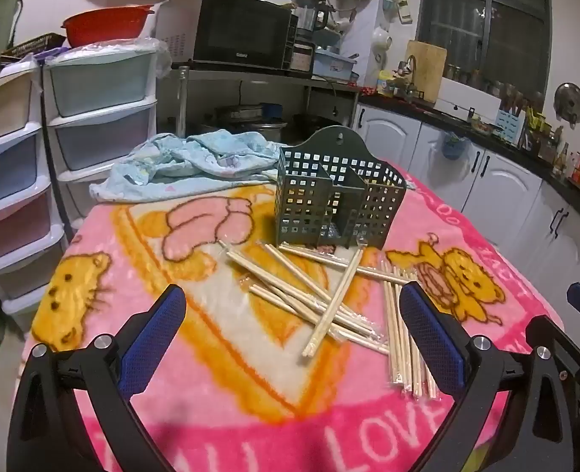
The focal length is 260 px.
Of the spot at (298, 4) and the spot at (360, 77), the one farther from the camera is the spot at (360, 77).
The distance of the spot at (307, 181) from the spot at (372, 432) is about 0.284 metres.
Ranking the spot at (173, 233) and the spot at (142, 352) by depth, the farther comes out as the spot at (173, 233).
